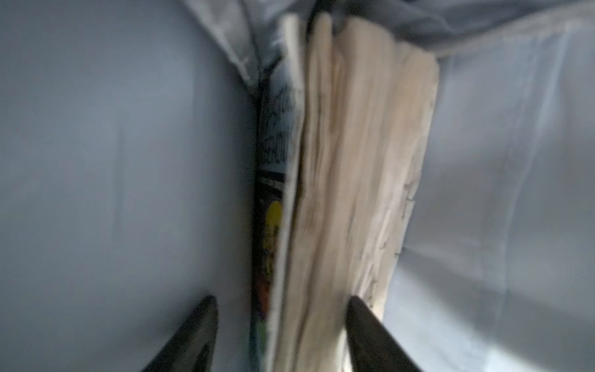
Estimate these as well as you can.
Q: What depth would a depth sensor at the camera report for the point at 358,86?
A: Roughly 7.8cm.
Q: What depth would a depth sensor at the camera report for the point at 323,214?
A: Roughly 8.2cm.
Q: Give me the depth of the point at 211,332.
A: Roughly 7.3cm.
Q: Work out how far the point at 353,149 is from the camera's viewpoint.
A: Roughly 8.1cm.
Q: From where this photo was taken, how far away is the point at 391,329?
A: Roughly 14.9cm.
